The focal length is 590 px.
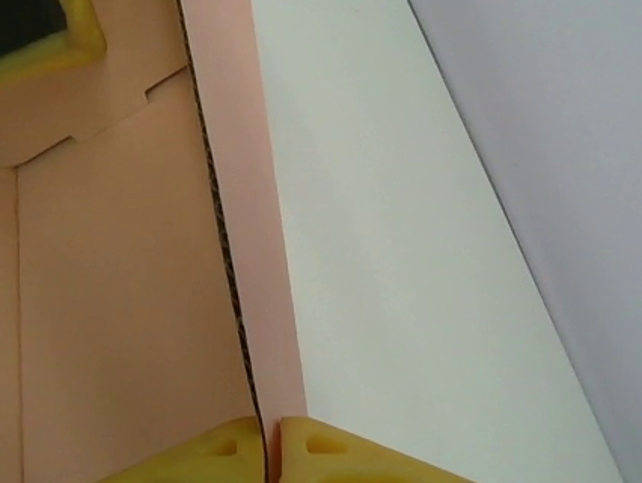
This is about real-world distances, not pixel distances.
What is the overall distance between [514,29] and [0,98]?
368mm

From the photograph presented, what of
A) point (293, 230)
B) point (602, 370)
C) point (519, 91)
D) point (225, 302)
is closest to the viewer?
point (225, 302)

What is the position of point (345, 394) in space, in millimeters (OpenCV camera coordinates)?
(11, 74, 289)

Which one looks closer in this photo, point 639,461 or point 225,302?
point 225,302

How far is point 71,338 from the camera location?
5.60 inches

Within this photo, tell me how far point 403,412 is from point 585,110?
0.253 metres

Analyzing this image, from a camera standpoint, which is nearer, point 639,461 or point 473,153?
point 473,153

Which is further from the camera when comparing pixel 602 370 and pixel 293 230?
pixel 602 370

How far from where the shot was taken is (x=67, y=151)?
0.152 meters

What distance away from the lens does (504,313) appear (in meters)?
0.456

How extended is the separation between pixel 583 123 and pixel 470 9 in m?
0.113

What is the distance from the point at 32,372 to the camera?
14.7 cm

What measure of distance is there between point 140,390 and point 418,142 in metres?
0.313

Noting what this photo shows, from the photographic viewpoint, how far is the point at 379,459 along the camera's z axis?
0.253 feet

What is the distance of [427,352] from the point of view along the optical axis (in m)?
0.358

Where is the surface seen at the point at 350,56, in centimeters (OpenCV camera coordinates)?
(1.8, -11.4, 36.4)

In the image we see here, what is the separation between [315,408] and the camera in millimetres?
270

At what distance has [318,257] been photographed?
0.296 metres

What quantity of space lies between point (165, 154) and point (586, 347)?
0.484m

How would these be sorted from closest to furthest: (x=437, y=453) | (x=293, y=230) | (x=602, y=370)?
(x=293, y=230) < (x=437, y=453) < (x=602, y=370)

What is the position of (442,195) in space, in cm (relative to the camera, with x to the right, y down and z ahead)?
(8.3, -3.2, 41.8)

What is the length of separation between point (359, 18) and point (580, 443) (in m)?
0.393

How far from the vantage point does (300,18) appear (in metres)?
0.329
